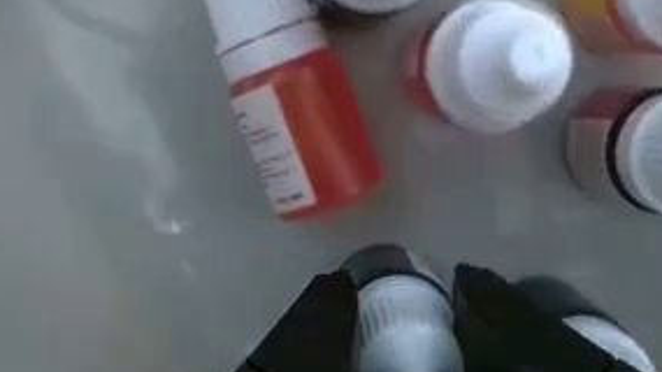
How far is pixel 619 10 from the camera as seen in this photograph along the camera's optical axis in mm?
121

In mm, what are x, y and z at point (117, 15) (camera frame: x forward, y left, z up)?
(134, 38, 31)

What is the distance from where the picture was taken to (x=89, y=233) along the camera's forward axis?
0.458 feet

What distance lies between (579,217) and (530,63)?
0.052 metres

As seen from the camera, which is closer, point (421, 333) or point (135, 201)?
point (421, 333)

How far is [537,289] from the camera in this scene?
0.460ft

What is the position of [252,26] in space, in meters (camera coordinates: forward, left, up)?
(0.123, 0.013, 0.026)

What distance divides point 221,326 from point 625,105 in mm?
82

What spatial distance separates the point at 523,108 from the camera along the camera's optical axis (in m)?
0.108

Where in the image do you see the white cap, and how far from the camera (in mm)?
(396, 359), 94 mm

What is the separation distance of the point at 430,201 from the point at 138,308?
0.058m

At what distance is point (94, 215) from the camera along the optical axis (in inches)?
5.48

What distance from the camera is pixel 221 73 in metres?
0.137

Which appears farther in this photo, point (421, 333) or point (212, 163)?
point (212, 163)

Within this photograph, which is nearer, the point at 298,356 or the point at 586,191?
the point at 298,356

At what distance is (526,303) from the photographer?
0.092m

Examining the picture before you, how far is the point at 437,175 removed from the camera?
5.45 inches

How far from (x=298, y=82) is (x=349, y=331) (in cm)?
5.1
